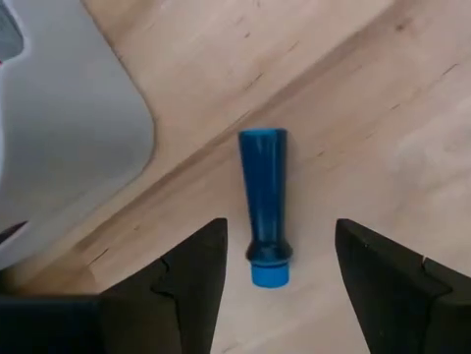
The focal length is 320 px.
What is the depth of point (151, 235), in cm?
16.3
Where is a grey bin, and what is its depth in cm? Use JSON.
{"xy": [67, 129], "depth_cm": 10.3}
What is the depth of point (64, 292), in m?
0.18
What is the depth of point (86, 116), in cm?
11.2
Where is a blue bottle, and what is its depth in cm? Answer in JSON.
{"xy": [262, 218], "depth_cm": 13.2}
